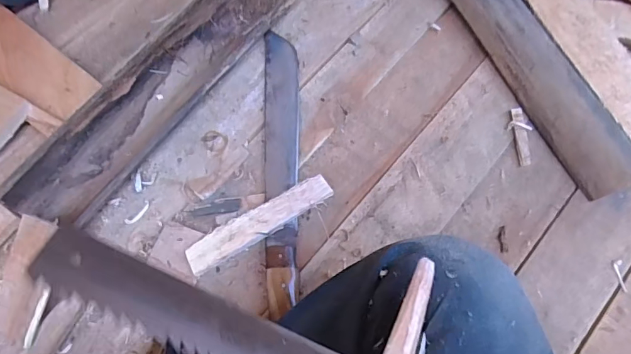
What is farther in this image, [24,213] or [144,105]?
[144,105]

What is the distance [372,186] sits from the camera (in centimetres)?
54.7

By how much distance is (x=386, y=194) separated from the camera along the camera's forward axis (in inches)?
21.24

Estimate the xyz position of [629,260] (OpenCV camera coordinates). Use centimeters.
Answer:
(34.8, 9.2, 50.4)

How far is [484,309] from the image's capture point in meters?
0.300

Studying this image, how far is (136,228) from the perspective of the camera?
0.531 metres

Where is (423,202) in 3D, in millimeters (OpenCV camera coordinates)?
(127, 30, 534)

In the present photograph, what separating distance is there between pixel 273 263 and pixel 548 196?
0.330m

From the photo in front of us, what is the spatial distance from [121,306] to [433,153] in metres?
0.471

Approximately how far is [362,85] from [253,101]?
5.66 inches

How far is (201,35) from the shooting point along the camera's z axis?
1.960 feet

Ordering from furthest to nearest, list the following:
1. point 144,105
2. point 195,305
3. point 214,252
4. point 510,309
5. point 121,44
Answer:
point 121,44
point 144,105
point 214,252
point 510,309
point 195,305

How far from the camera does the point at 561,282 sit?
1.629ft

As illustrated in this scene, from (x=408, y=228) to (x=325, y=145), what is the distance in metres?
0.145

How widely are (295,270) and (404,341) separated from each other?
271 millimetres

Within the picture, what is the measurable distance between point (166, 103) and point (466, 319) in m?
0.446

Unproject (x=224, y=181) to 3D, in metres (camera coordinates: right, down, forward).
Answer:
(-0.111, 0.006, 0.550)

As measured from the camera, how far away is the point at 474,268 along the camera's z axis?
0.314 m

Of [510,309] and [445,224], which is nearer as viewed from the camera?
[510,309]

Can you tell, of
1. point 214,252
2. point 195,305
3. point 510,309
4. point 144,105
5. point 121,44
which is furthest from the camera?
point 121,44

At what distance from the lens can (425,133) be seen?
0.569 metres

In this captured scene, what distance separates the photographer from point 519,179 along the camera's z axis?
542 mm
